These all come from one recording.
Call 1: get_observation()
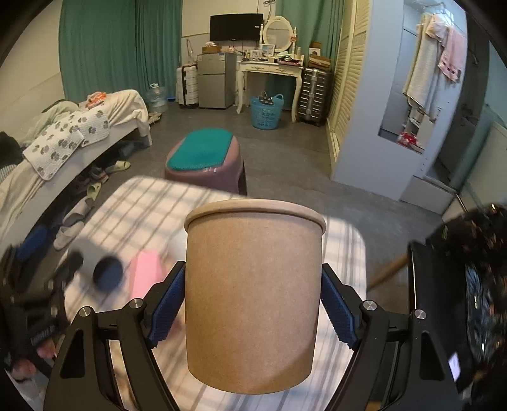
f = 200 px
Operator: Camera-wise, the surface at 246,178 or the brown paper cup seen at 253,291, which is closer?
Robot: the brown paper cup seen at 253,291
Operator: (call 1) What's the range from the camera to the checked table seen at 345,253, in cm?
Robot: 32.5 centimetres
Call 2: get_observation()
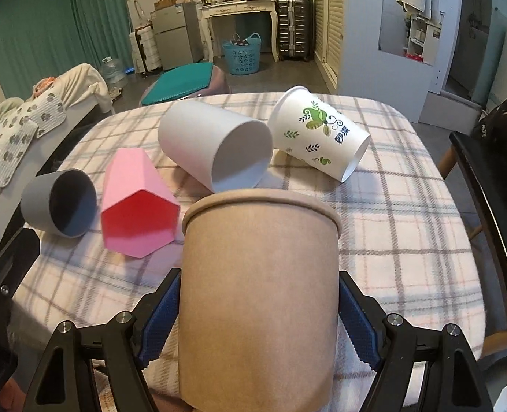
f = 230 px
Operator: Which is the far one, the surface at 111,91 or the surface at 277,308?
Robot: the surface at 111,91
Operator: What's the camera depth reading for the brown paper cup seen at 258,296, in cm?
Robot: 7.4 centimetres
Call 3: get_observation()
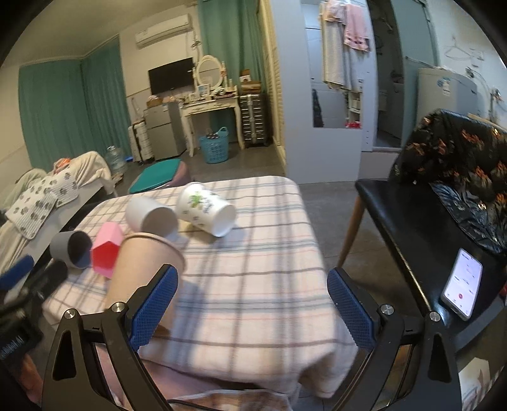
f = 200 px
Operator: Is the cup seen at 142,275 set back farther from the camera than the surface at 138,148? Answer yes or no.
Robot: no
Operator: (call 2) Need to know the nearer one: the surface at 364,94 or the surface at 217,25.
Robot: the surface at 364,94
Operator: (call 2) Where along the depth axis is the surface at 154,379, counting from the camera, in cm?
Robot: 11.2 centimetres
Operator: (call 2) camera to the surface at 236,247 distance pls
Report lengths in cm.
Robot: 8.2 centimetres
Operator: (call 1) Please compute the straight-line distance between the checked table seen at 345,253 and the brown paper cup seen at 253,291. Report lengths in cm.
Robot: 30.4 centimetres
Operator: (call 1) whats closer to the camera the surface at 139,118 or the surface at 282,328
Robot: the surface at 282,328
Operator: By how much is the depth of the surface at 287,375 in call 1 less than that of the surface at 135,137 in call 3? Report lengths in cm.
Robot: 230.5 centimetres
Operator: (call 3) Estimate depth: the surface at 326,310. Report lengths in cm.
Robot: 17.7 centimetres
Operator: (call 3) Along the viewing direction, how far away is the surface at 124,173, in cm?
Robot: 243.2 centimetres
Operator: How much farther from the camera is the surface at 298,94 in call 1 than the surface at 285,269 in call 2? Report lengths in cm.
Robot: 180.7 centimetres
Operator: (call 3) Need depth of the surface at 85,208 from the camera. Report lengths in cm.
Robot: 147.3 centimetres
